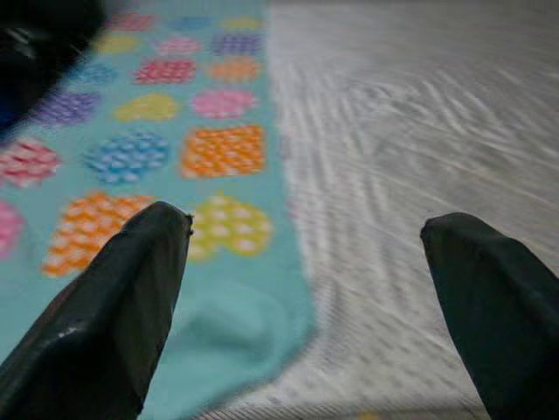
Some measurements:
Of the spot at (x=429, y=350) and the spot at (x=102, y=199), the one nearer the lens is the spot at (x=429, y=350).
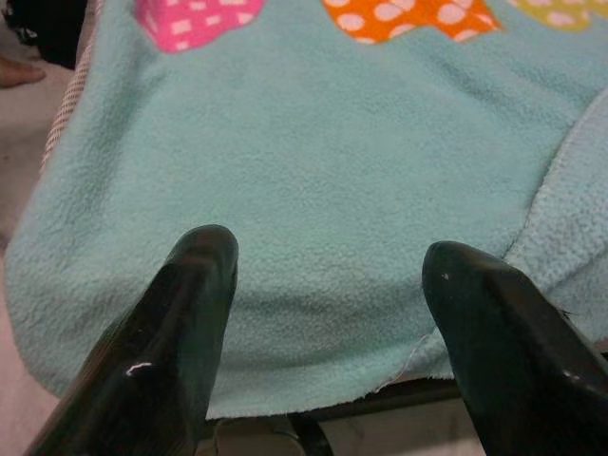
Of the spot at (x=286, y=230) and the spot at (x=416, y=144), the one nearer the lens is the spot at (x=286, y=230).
